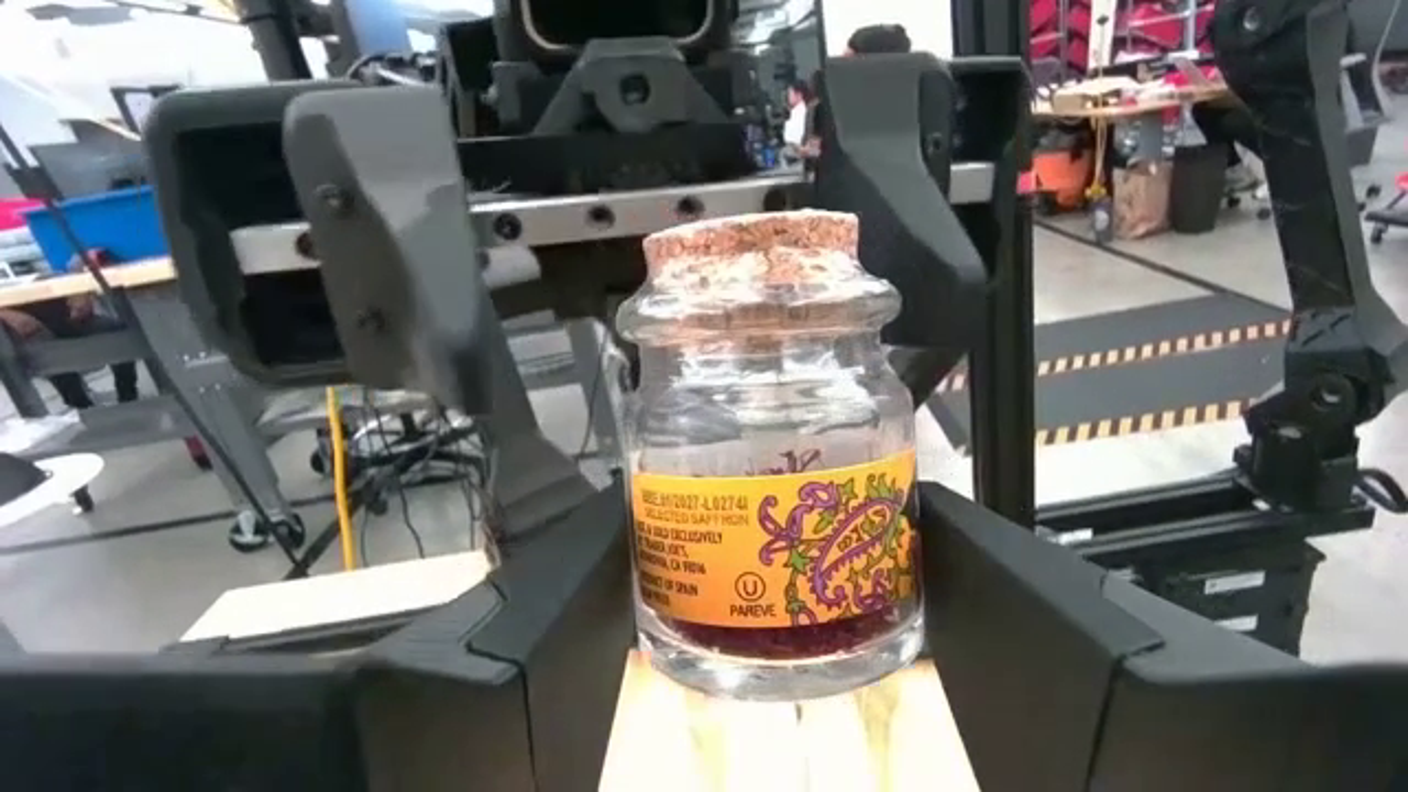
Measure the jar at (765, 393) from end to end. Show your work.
Real span ≈ 5.7 cm
Edge pixels: (752, 217), (789, 697)
Apparent span = √((789 - 752)² + (697 - 217)²) = 481 px
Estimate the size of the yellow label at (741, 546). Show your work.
Real span ≈ 3.5 cm
Edge pixels: (637, 556), (911, 532)
Apparent span = √((911 - 637)² + (556 - 532)²) = 275 px
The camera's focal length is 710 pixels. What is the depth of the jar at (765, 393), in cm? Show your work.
Distance from the camera = focal length · real span / apparent span = 710 · 5.7 / 481 = 8.4 cm
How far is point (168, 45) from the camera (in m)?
3.977
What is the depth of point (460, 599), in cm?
7.0
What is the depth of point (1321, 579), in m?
1.534
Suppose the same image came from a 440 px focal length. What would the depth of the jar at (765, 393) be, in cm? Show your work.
Distance from the camera = focal length · real span / apparent span = 440 · 5.7 / 481 = 5.2 cm
